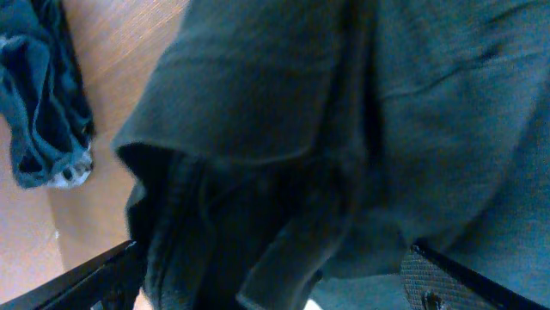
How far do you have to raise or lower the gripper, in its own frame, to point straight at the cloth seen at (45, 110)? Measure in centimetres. Shift 3.2 centimetres down.
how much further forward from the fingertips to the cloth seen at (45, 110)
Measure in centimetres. 29.6 centimetres forward.
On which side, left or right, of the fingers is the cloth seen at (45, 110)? Going by the photo, left.
